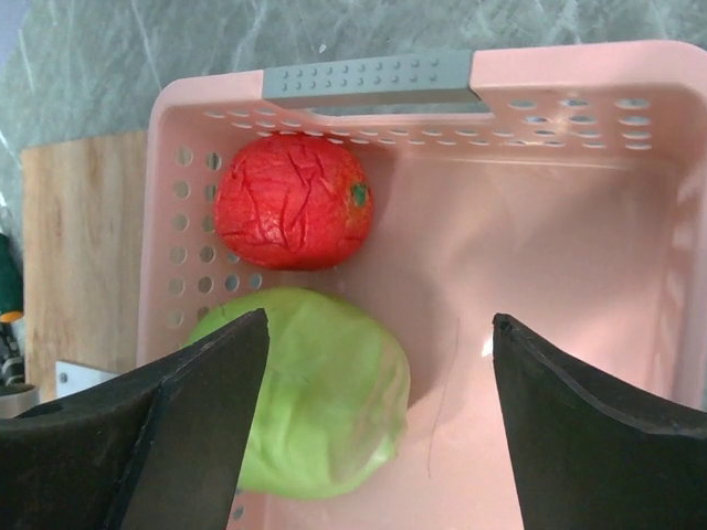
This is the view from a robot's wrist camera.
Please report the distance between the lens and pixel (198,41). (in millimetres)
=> 318 mm
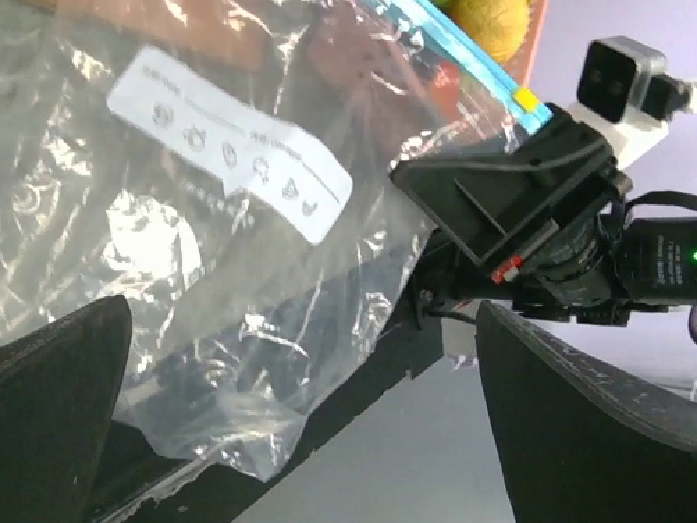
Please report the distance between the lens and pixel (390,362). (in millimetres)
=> 548 mm
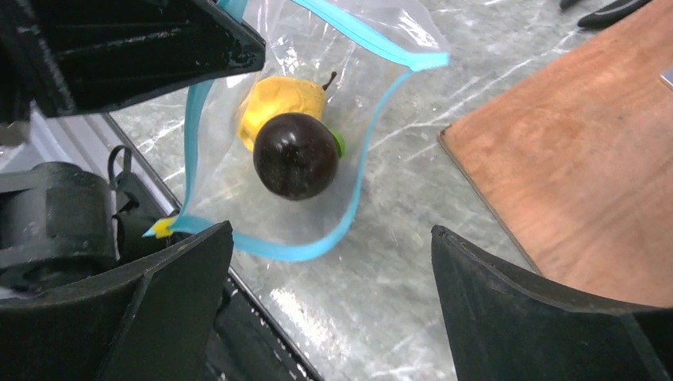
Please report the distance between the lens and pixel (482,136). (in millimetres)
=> 298 mm
